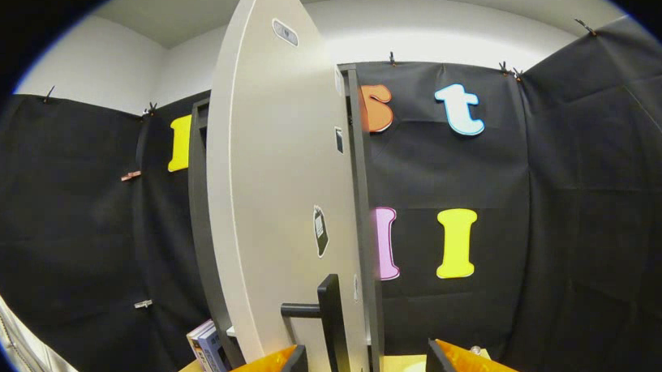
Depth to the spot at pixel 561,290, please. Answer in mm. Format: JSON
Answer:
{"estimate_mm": 596}
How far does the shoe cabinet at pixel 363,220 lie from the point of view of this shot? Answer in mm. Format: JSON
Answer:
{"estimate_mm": 446}
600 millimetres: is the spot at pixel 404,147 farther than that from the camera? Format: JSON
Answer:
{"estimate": true}
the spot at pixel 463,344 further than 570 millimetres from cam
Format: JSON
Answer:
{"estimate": true}
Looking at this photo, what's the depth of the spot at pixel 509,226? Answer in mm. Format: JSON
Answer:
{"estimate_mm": 866}
